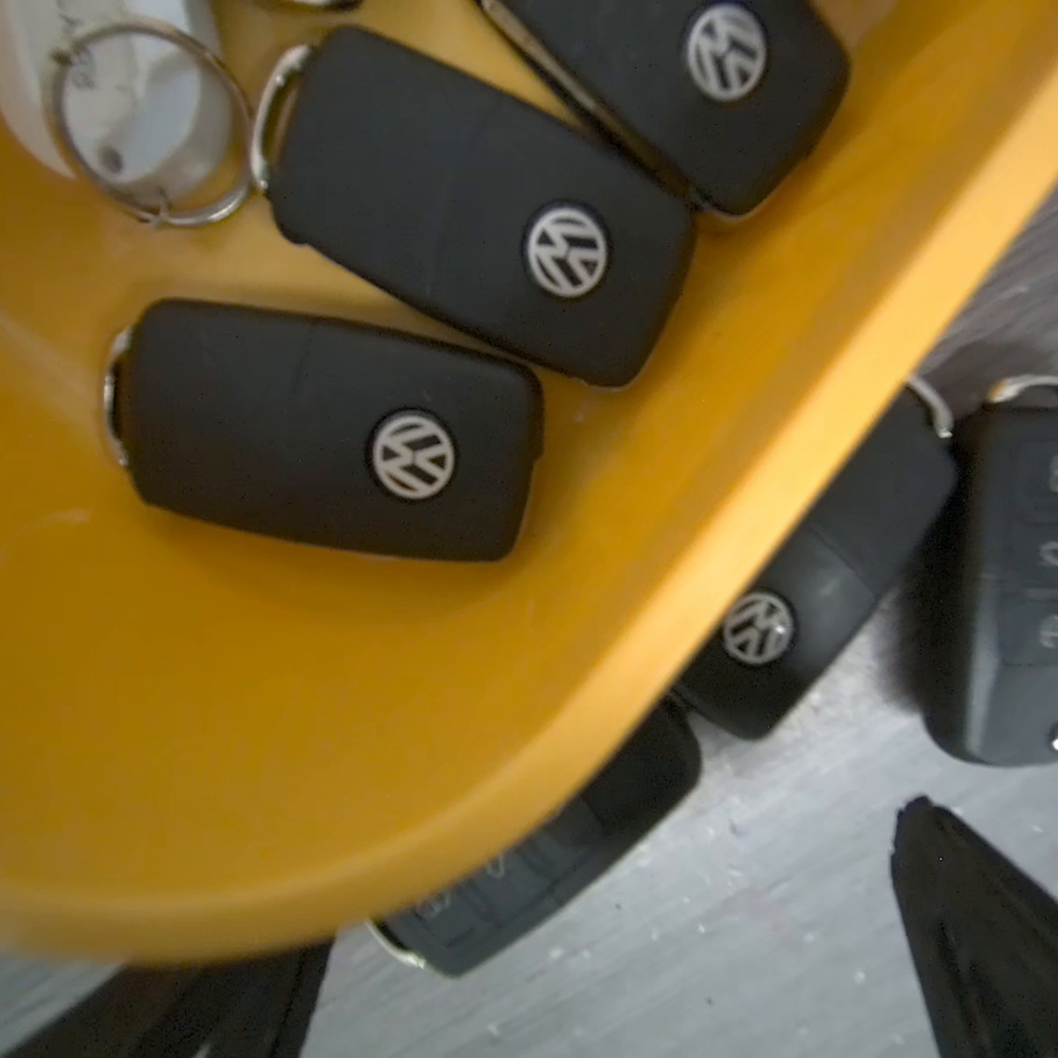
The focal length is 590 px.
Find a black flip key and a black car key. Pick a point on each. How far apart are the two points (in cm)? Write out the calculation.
Black flip key: at (477, 916), depth ≈ 10.7 cm
Black car key: at (301, 428), depth ≈ 8.9 cm
Gap across the image ≈ 8.3 cm
Depth gap = 10.7 − 8.9 = 1.8 cm
Distance = √(gap across the image² + depth gap²) = √(8.3² + 1.8²) = 8.5 cm
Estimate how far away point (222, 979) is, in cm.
7.0
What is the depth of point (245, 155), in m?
0.094
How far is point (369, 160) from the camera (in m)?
0.085
